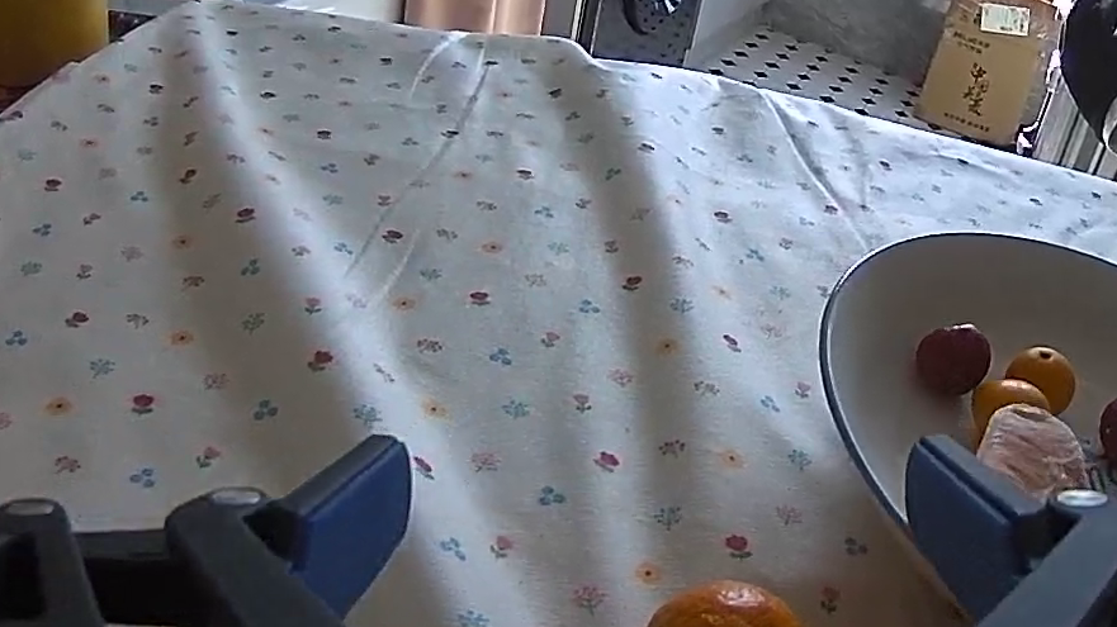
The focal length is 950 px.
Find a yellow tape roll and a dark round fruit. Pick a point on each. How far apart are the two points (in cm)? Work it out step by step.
Yellow tape roll: pixel (34, 0), depth ≈ 36.2 cm
Dark round fruit: pixel (957, 355), depth ≈ 30.6 cm
Offset across the image ≈ 42.0 cm
Depth offset = 36.2 - 30.6 = 5.6 cm
Total distance = √(offset across the image² + depth offset²) = √(42.0² + 5.6²) = 42.4 cm
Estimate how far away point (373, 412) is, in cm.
24.5
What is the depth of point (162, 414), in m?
0.237
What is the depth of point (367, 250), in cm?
32.6
